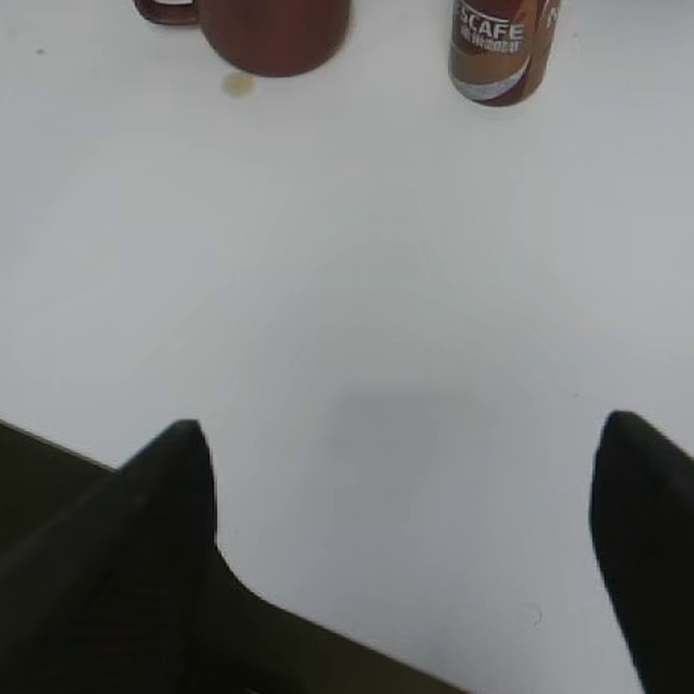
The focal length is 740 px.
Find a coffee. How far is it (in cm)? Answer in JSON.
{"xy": [498, 41], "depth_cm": 39.0}
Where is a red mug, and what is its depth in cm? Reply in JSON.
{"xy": [269, 23], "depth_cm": 40.4}
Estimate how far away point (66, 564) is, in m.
0.079
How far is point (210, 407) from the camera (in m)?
0.352
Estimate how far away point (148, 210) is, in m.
0.400
